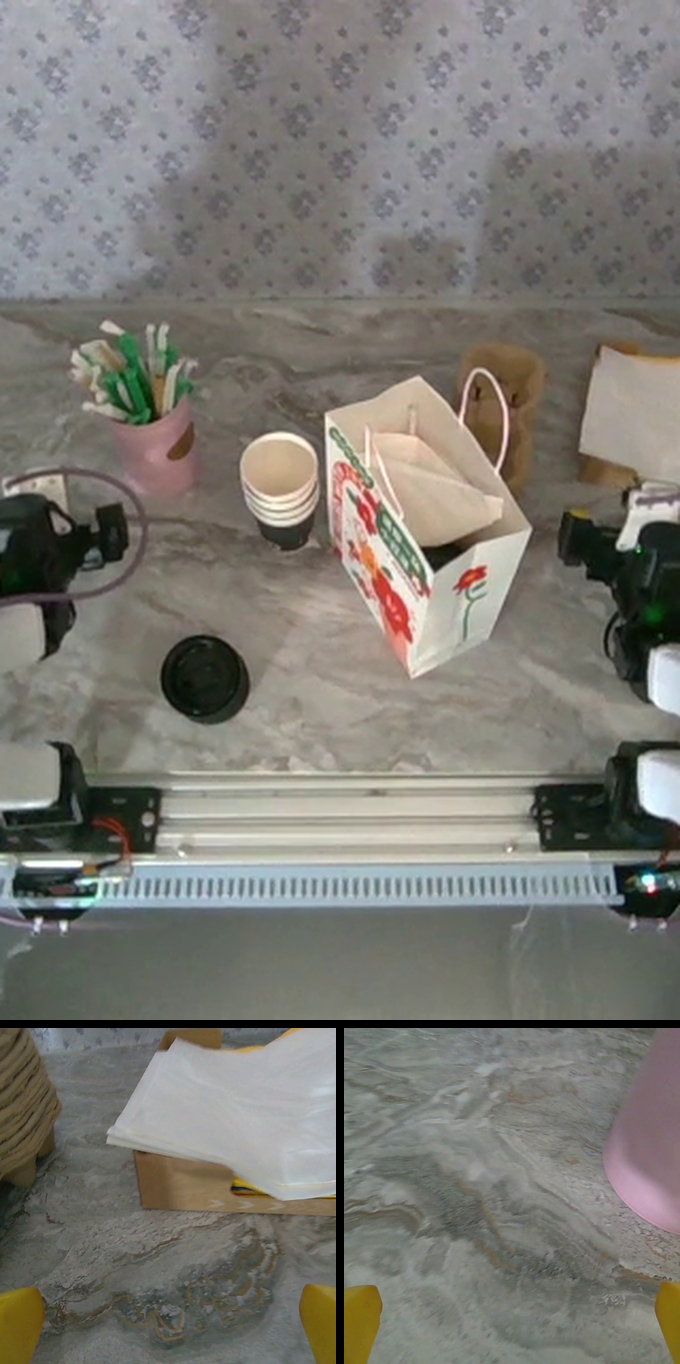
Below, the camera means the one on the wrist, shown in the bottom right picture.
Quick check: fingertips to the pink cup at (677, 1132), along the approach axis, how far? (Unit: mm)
52 millimeters
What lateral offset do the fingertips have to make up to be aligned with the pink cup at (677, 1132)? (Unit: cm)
Right by 7.0 centimeters
